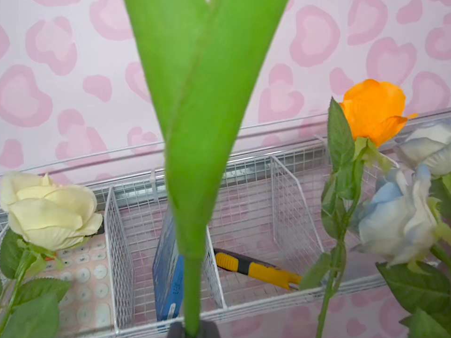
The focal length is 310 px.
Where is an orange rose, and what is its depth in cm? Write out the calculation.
Pixel: (373, 104)
Edge pixels: (361, 82), (390, 138)
Size in pixels = sqrt((390 - 361)^2 + (138 - 82)^2) = 63 px
Physical size: about 5.7 cm
Distance from the camera = focal length * physical size / size in pixels = 310 * 5.7 / 63 = 28.0 cm
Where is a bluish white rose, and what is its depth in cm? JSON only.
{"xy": [398, 223], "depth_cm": 21.7}
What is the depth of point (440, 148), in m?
0.30
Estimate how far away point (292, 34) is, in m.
0.41
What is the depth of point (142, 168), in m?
0.43
